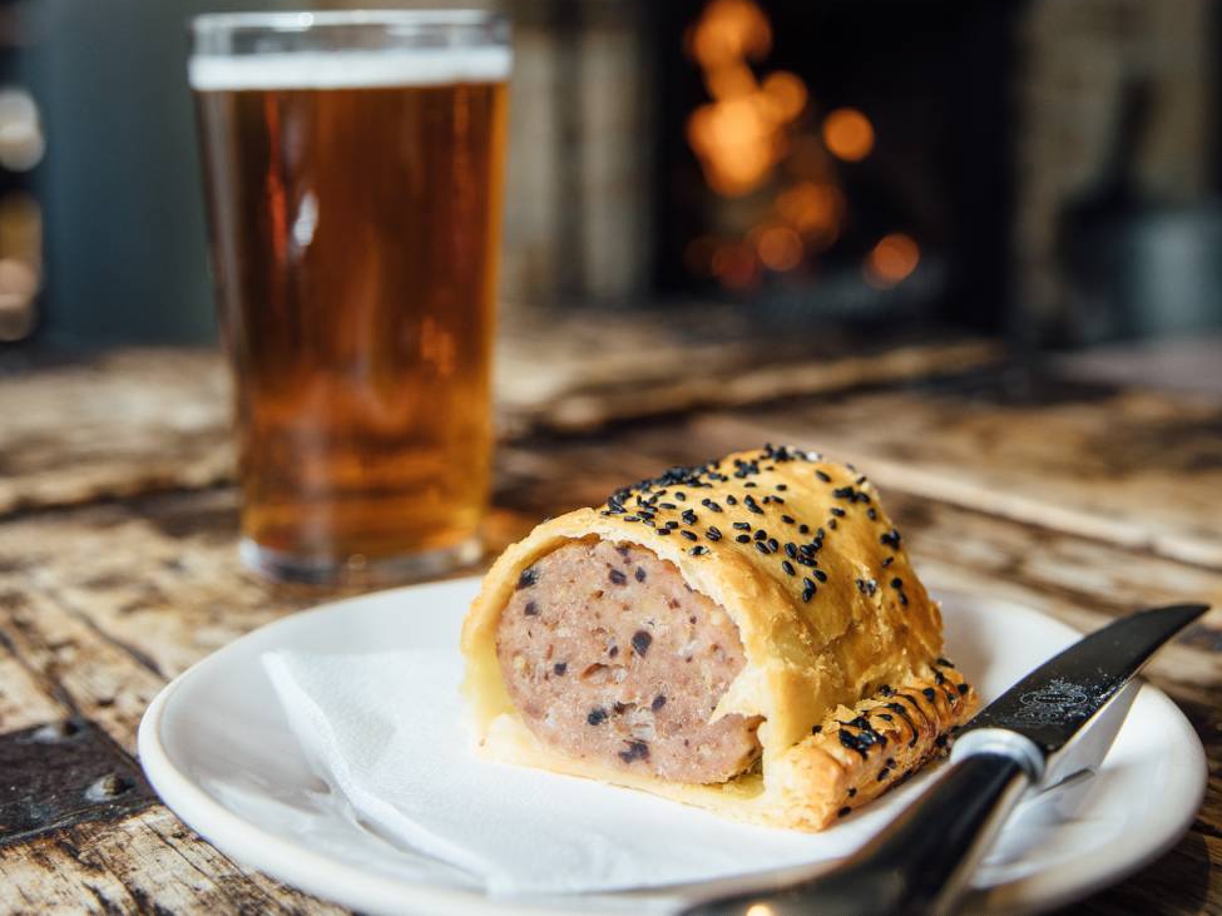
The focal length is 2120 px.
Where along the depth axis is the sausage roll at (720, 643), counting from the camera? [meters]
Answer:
0.466 m
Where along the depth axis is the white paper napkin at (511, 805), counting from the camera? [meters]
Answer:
0.455 m
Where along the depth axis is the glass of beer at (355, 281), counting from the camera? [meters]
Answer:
0.595 m
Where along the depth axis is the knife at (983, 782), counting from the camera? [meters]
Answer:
0.415 m
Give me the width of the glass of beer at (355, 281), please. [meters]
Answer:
0.077 m
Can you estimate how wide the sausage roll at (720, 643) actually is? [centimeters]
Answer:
7.9 cm
